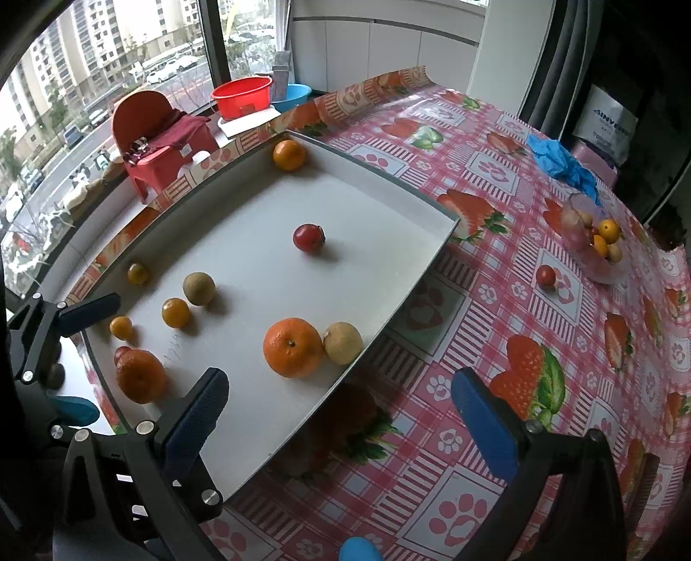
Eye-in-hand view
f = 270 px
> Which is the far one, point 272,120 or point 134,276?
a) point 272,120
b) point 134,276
a)
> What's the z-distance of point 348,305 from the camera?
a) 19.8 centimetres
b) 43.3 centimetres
a)
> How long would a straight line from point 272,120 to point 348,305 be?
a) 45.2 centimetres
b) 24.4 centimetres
b)
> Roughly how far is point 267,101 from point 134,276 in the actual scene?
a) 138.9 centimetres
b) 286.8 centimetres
a)
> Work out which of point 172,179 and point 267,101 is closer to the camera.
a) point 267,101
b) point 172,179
b)
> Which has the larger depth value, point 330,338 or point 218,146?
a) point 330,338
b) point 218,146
b)
